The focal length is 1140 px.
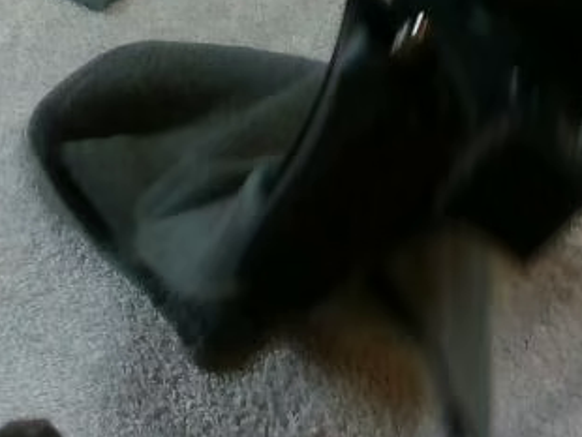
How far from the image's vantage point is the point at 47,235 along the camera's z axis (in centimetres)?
45.1

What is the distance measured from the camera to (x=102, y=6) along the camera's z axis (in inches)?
20.37

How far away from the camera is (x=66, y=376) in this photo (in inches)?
16.48

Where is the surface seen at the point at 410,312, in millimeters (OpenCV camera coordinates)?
(45, 36, 431)

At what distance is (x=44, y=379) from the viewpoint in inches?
16.43

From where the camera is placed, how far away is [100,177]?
456 millimetres

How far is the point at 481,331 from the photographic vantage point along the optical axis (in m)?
0.432

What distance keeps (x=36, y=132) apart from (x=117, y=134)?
0.116ft

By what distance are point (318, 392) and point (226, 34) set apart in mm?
177

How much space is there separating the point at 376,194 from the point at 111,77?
0.648 feet

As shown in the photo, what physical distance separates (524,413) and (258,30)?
0.209m

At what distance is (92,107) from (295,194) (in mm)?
187

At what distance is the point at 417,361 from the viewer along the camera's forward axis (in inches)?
16.91

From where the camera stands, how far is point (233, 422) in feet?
1.350

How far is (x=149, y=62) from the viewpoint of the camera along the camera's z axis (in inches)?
17.94

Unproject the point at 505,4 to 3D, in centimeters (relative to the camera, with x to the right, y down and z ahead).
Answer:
(4.7, -4.6, 24.6)

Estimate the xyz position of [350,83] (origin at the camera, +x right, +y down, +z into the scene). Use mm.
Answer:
(14, -31, 264)
